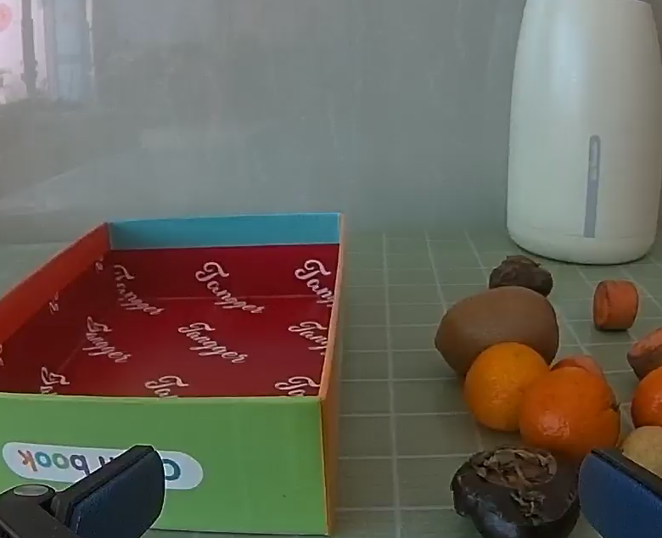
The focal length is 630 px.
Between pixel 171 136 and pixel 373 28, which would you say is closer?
pixel 373 28

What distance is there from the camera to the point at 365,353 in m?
0.35

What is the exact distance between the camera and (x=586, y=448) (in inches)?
8.54

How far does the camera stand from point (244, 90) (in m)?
0.58

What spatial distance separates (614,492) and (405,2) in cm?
52.4

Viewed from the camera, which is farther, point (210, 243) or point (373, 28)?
point (373, 28)

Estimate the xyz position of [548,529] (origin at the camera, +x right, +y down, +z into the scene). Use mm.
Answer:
(70, 85, 186)

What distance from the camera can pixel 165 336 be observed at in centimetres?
37.8

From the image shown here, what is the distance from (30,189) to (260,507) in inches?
21.40

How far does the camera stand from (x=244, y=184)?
1.995 feet

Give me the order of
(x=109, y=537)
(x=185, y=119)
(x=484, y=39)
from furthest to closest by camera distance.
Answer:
(x=185, y=119), (x=484, y=39), (x=109, y=537)

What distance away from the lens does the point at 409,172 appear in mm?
591

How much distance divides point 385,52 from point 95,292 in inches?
13.23

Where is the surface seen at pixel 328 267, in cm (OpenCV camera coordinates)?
(-0.2, -0.1, 42.4)

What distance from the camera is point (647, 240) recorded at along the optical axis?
1.544 feet

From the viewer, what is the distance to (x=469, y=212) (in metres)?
0.60

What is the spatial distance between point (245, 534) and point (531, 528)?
10.1 centimetres

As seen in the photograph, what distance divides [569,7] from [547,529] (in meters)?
0.39

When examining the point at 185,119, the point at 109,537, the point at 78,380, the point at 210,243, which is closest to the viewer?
the point at 109,537

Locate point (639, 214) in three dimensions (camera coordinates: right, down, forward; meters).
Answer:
(0.242, -0.045, 0.458)

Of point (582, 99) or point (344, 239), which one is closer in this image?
point (344, 239)

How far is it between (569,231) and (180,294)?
0.963ft

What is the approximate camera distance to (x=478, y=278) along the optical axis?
0.46 meters
